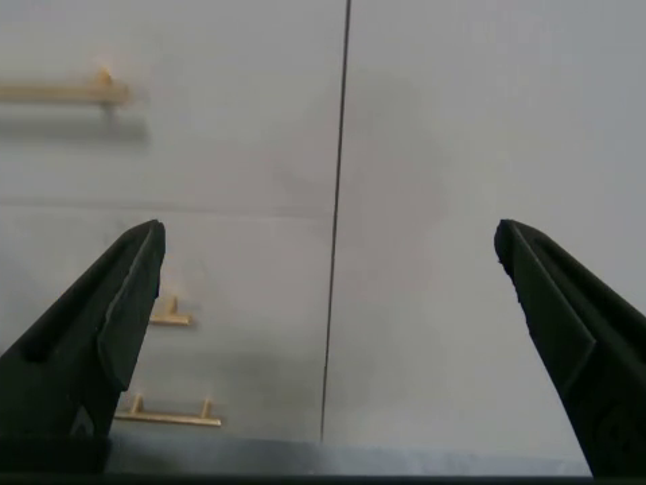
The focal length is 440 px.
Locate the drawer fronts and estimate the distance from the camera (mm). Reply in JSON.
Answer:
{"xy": [209, 297], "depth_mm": 403}

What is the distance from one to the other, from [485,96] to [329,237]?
15.1cm

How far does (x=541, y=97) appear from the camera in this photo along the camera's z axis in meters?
0.268

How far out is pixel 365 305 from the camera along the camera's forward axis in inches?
16.18

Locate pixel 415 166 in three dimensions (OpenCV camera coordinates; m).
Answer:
(0.063, -0.052, 0.304)

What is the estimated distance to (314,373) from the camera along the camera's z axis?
1.634 feet

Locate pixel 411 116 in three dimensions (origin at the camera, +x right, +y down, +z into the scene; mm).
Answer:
(55, -79, 278)

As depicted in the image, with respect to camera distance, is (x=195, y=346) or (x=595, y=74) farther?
(x=195, y=346)

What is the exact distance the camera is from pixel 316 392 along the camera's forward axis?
528 mm

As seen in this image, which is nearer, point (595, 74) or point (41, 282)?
point (595, 74)

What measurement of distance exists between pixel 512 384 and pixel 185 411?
40.9cm

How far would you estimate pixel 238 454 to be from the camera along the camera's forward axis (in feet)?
2.351

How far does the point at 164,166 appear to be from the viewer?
0.996ft

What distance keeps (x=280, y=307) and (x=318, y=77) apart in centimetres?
22.5

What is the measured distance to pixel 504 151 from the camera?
11.64 inches

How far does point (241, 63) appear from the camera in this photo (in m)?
0.254

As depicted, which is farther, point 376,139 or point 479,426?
point 479,426

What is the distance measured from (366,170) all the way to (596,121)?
0.478 ft
